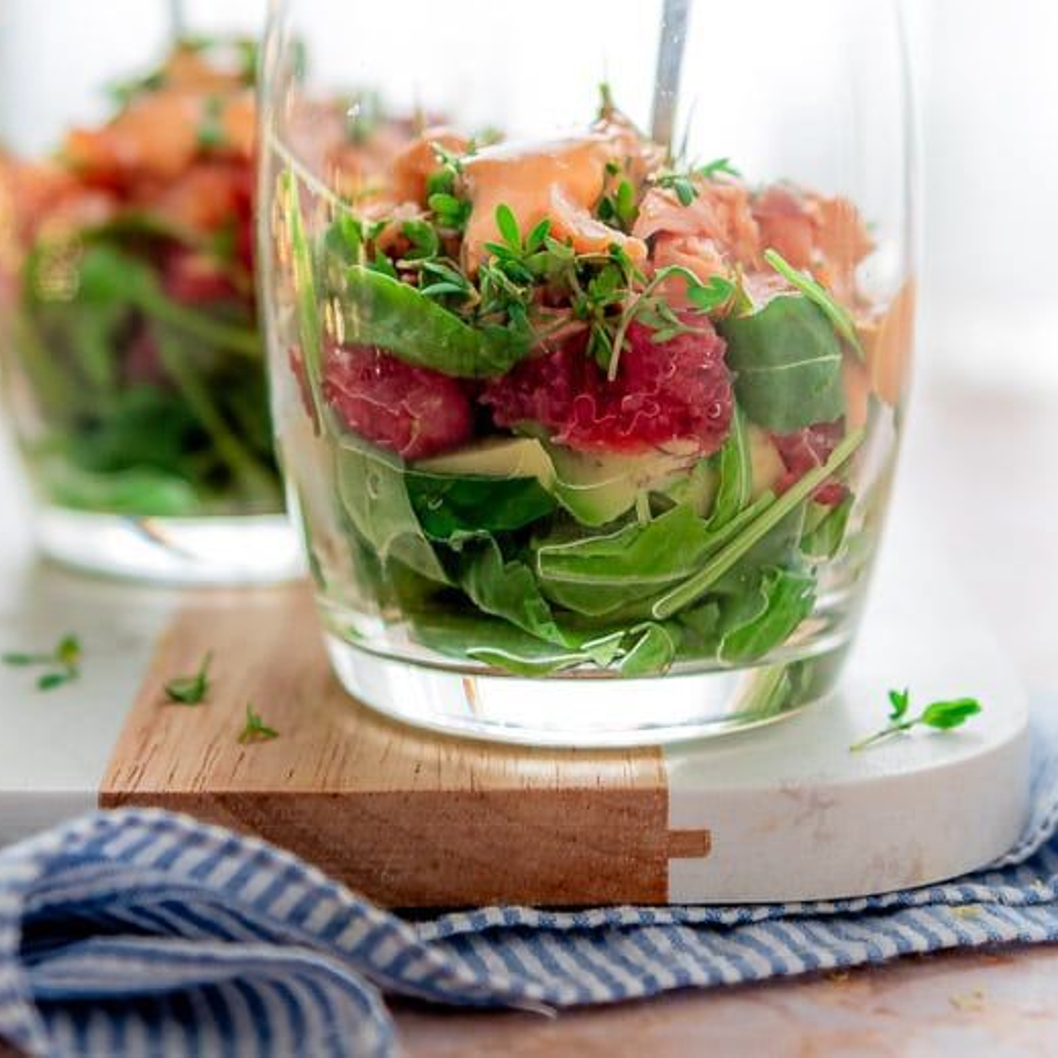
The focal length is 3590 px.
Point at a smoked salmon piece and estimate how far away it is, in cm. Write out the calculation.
Location: (547, 192)
Endpoints: (465, 196), (637, 162)
Size in the image = sqrt((637 - 465)**2 + (196 - 162)**2) = 175 px
Real size ~ 2.0 cm
Depth = focal length * real size / size in the image = 3590 * 2.0 / 175 = 41.0 cm
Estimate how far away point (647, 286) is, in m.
0.40
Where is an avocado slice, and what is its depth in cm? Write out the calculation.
Location: (610, 480)
Endpoints: (547, 488), (700, 459)
Size in the image = sqrt((700 - 547)**2 + (488 - 459)**2) = 156 px
Real size ~ 1.8 cm
Depth = focal length * real size / size in the image = 3590 * 1.8 / 156 = 41.4 cm
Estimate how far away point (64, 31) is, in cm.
53.0
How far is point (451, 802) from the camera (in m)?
0.41
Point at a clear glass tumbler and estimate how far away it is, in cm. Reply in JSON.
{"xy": [584, 319], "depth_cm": 40.1}
